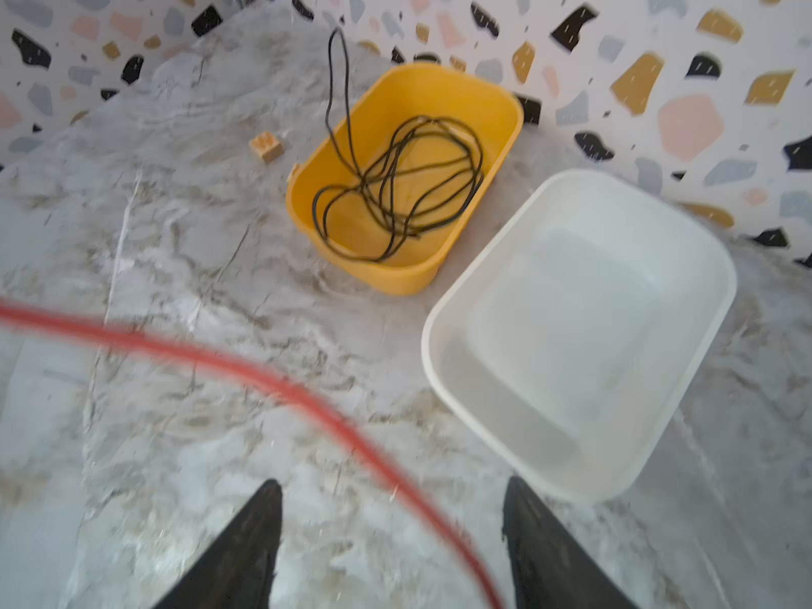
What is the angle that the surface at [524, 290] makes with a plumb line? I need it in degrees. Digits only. 88
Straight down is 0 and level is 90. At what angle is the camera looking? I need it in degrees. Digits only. 25
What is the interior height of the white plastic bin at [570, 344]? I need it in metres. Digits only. 0.06
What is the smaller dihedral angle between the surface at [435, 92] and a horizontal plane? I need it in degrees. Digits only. 86
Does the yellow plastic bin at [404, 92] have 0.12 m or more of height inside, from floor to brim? no
